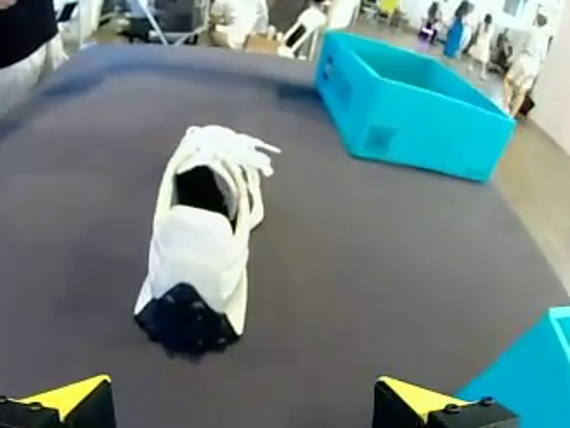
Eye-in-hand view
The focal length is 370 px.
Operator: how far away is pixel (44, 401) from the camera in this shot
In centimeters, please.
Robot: 7.7 cm
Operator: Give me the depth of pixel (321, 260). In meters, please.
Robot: 0.386 m
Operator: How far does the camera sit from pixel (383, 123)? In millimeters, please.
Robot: 550 mm
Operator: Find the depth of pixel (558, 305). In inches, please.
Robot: 16.4 in
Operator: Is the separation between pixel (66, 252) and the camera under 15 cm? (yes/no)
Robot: no
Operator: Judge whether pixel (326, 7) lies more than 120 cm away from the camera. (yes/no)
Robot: yes
